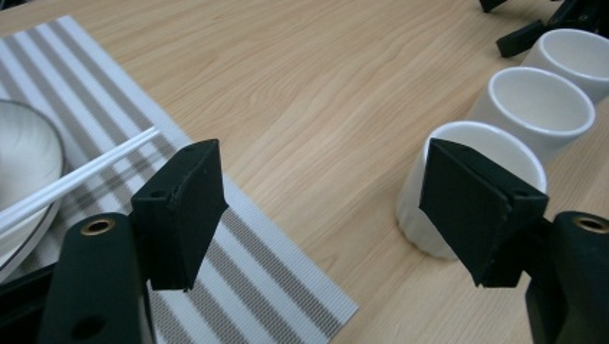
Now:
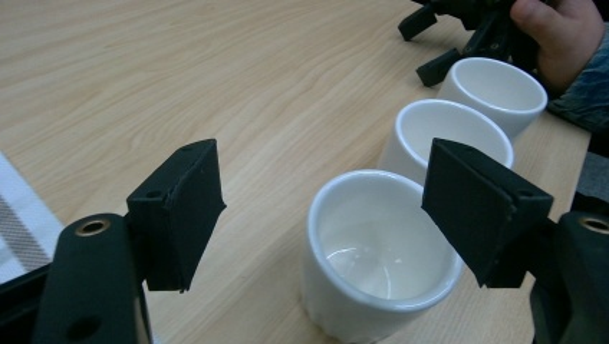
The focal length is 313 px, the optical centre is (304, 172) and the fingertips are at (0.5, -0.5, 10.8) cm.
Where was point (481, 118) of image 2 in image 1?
[567, 84]
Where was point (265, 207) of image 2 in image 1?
[362, 155]
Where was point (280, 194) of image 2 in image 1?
[375, 145]
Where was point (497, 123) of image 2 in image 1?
[582, 89]
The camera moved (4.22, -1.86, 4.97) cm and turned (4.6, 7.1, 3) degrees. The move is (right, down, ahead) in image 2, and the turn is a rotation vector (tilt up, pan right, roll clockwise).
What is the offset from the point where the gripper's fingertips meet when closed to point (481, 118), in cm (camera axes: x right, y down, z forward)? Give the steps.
Same point in image 1: (567, 84)
Lens distortion: small, but there's too little parallax to triangulate reliably
Depth ~ 17.8 cm
Right of the camera = (x - centre x) * depth / focal length = (481 - 304) * 17.8 / 313 = 10.1 cm
Down from the camera = (y - centre y) * depth / focal length = (118 - 172) * 17.8 / 313 = -3.1 cm
Offset = (right, down, depth) - fingertips = (10.1, -3.1, 17.8) - (0.5, -0.5, 10.8) = (9.6, -2.6, 7.0) cm
Between the fingers? no
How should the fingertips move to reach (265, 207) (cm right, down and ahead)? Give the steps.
Same point in image 1: (362, 155)
Lens distortion: small
Corrected for the turn = (362, 155) rotated by (-4.6, -7.1, -3) degrees = (322, 178)
Shift in x = 322 - 265 = 57 px
Pixels from centre = 322 - 304 = 18 px
Depth = (focal length * move right - pixels from centre * move ahead) / shift = (313 * 4.22 - 18 * 4.97) / 57 = (1320.86 - 89.46) / 57 = 1231.4 / 57 = 21.6 cm
Right of the camera = (x - centre x) * depth / focal length = (265 - 304) * 21.6 / 313 = -2.7 cm
Down from the camera = (y - centre y) * depth / focal length = (207 - 172) * 21.6 / 313 = 2.4 cm
Offset = (right, down, depth) - fingertips = (-2.7, 2.4, 21.6) - (0.5, -0.5, 10.8) = (-3.2, 2.9, 10.8) cm
Between the fingers? no
